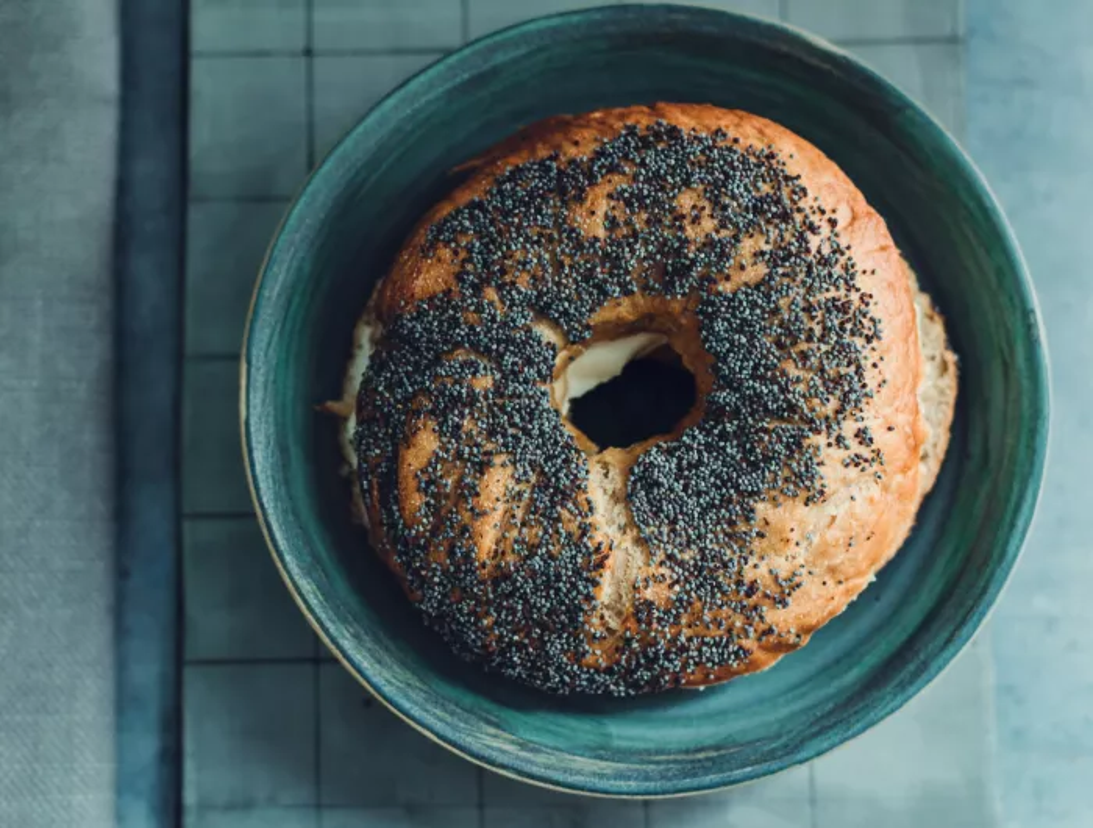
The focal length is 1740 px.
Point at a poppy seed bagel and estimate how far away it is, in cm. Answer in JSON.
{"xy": [692, 489], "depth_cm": 31.6}
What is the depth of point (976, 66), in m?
0.380
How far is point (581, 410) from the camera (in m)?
0.347
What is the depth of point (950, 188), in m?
0.338
